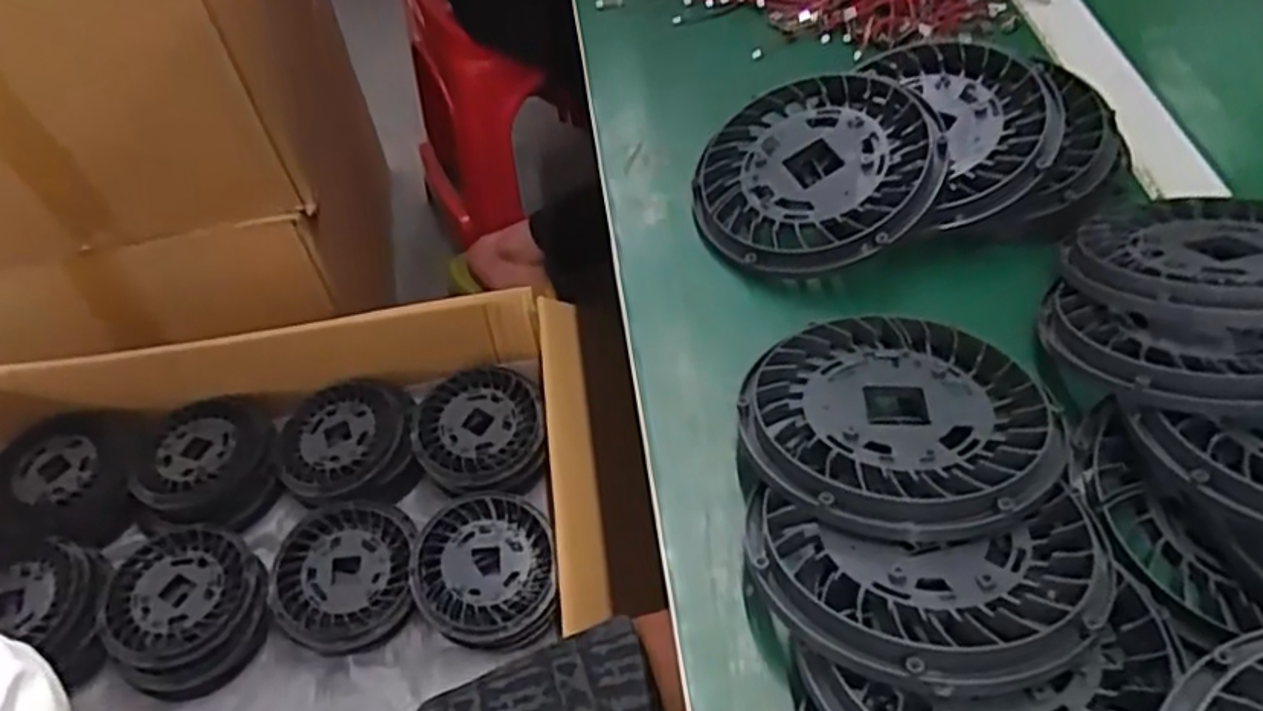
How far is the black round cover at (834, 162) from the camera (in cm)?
47.9
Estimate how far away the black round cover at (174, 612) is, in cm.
80.4
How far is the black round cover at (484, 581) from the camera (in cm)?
78.3
